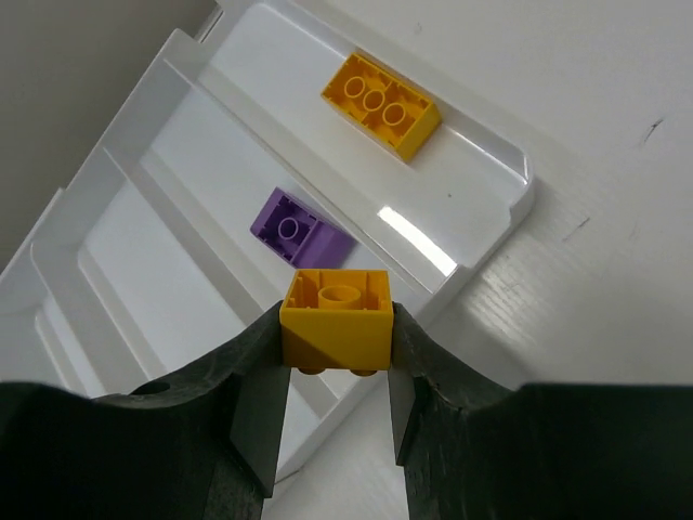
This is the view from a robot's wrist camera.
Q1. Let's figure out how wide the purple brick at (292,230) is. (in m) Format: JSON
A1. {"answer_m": 0.032}

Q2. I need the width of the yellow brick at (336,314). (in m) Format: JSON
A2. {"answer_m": 0.032}

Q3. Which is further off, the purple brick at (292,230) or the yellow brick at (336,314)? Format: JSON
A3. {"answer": "purple brick"}

